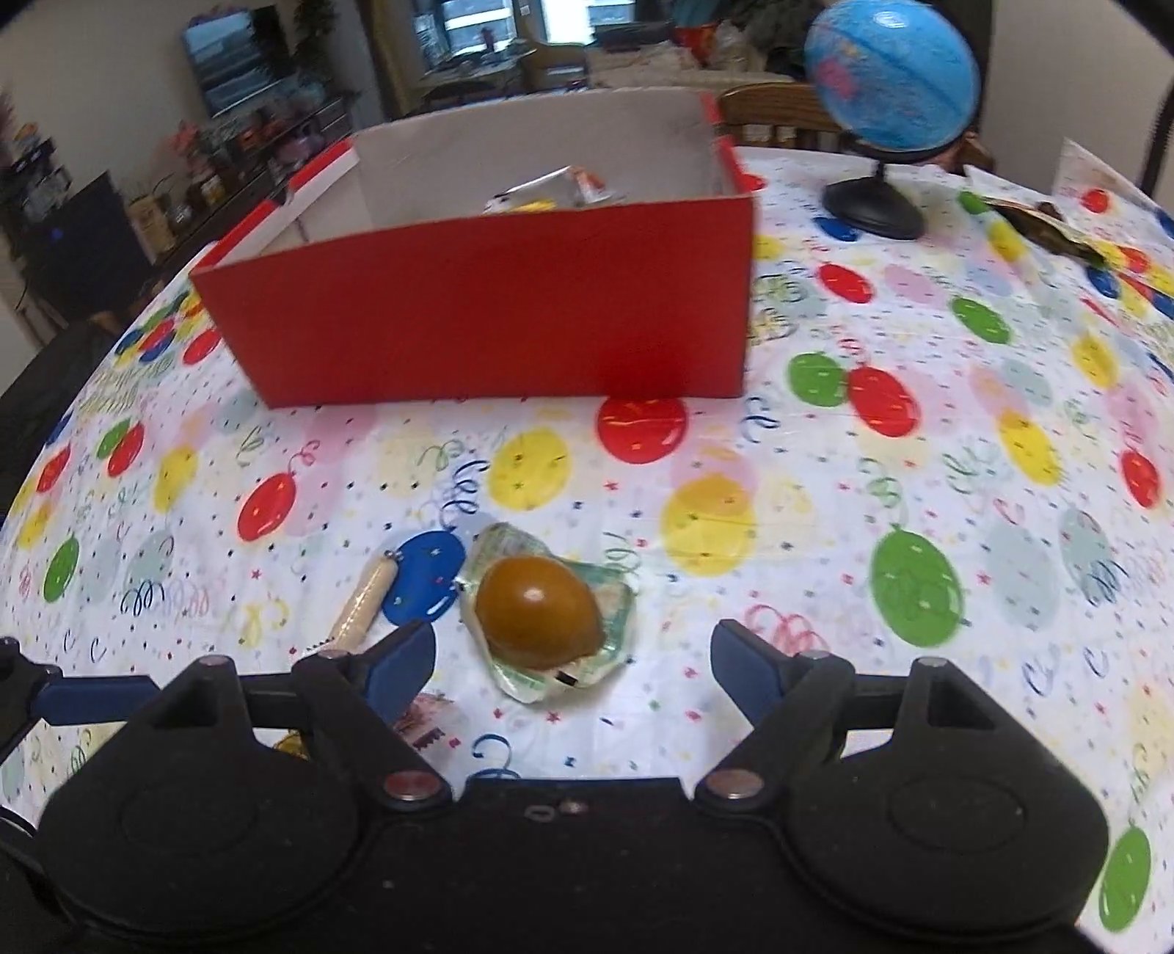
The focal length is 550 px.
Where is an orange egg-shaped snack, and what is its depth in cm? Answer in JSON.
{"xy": [536, 610], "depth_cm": 17.2}
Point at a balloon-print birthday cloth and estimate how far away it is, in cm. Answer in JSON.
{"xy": [939, 465], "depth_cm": 21.8}
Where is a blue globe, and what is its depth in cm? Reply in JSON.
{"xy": [902, 91], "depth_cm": 23.9}
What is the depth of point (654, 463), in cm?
23.8
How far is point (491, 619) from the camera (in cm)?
17.7
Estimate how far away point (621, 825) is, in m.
0.051
